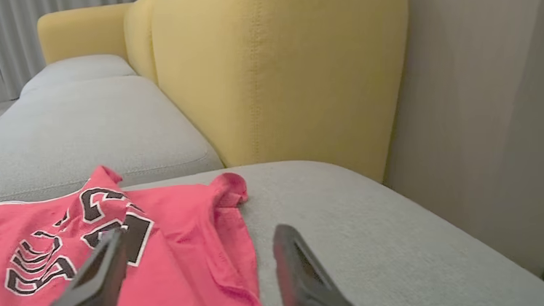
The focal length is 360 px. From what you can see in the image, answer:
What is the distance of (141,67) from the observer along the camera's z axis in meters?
1.816

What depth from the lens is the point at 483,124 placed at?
63.0cm

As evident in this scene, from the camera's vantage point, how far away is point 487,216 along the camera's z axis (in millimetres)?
651

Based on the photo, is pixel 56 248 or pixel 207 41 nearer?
pixel 56 248

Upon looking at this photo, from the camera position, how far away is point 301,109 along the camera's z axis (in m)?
0.649

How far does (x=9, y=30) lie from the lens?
291.5 cm

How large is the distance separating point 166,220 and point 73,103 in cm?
80.3

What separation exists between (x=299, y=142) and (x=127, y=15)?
2113mm

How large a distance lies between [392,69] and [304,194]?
14.56 inches

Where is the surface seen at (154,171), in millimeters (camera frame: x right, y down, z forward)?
(-209, 31, 625)

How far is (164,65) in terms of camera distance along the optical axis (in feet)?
4.352

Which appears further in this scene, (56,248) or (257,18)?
(257,18)

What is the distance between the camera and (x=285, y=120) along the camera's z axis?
647 millimetres

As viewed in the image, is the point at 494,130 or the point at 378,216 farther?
the point at 494,130

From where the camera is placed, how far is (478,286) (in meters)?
0.293

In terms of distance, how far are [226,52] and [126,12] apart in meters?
2.240

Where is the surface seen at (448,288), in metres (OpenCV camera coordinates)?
(0.133, 0.103, 0.289)

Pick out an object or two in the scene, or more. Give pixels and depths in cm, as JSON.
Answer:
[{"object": "wall", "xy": [531, 63], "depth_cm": 57.2}, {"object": "jersey", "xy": [181, 297], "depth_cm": 22.2}]
